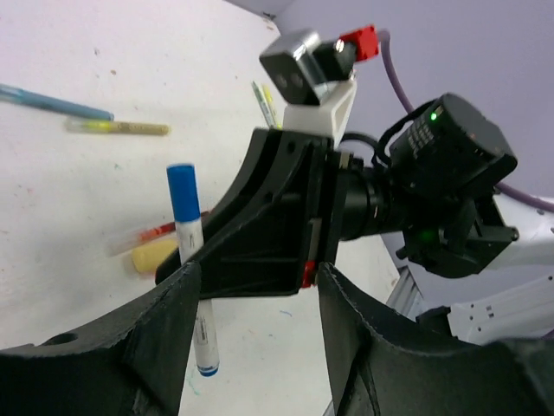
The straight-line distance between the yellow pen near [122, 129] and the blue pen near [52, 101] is 0.067m.
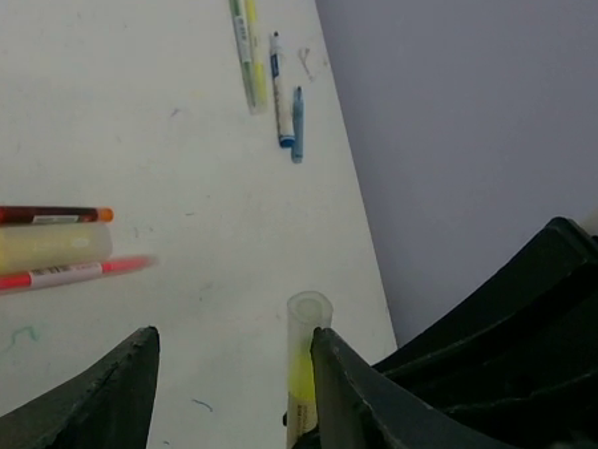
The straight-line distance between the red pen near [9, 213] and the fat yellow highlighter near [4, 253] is 0.027m.
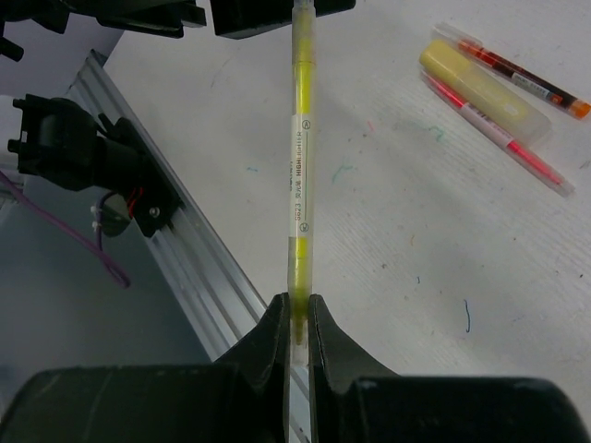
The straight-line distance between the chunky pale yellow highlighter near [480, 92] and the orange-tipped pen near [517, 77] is 0.029m.
